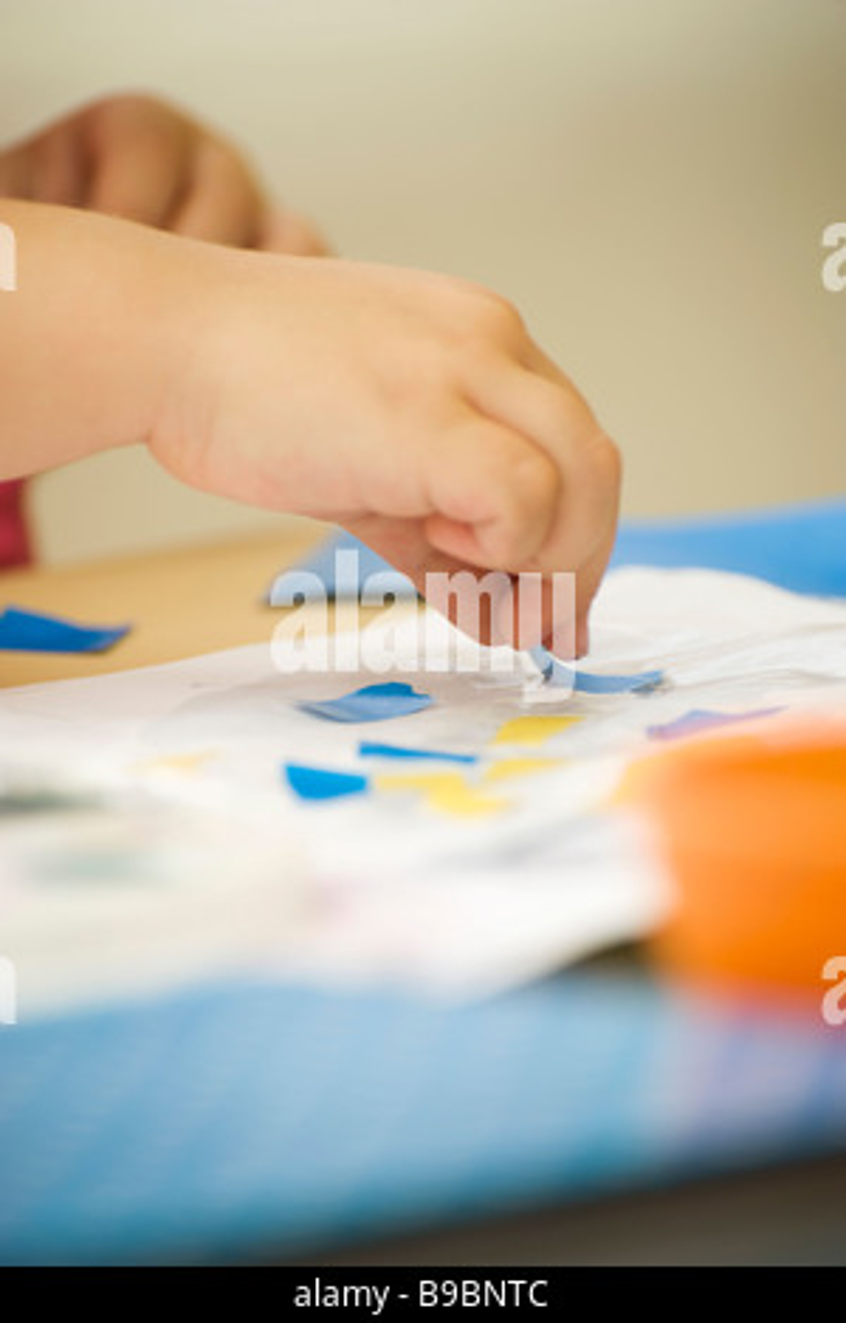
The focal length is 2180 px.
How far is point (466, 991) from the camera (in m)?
0.263
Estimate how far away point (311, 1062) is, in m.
0.255
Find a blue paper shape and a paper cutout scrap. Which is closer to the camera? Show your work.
Blue paper shape: pixel (339, 574), depth ≈ 56.8 cm
Paper cutout scrap: pixel (590, 678), depth ≈ 41.5 cm
Compare the depths: 41.5 < 56.8
Closer to the camera: paper cutout scrap
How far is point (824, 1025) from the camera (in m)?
0.259
